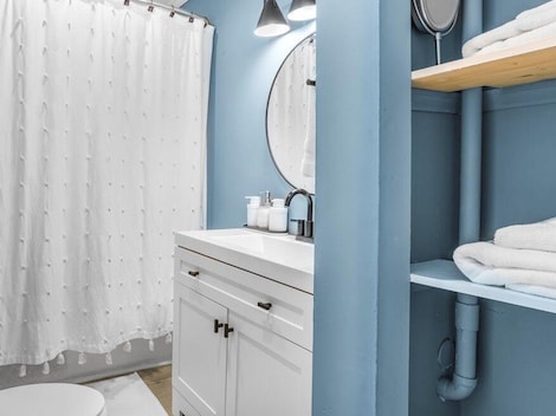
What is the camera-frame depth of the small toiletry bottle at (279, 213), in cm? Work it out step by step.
Edges: (278, 198), (277, 232)
Real size across the view ≈ 16.7 cm
Size in the image = √((278 − 277)² + (232 − 198)²) = 34 px
Focal length ≈ 410 px
Depth = focal length × real size / size in the image = 410 × 16.7 / 34 = 201.4 cm
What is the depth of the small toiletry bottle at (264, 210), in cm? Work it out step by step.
Edges: (266, 190), (261, 229)
Real size across the view ≈ 20.1 cm
Size in the image = √((266 − 261)² + (229 − 190)²) = 39 px
Depth = focal length × real size / size in the image = 410 × 20.1 / 39 = 211.3 cm
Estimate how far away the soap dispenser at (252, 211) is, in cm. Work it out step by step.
Edges: (253, 195), (253, 227)
Real size across the view ≈ 17.0 cm
Size in the image = 227 − 195 = 32 px
Depth = focal length × real size / size in the image = 410 × 17.0 / 32 = 217.8 cm
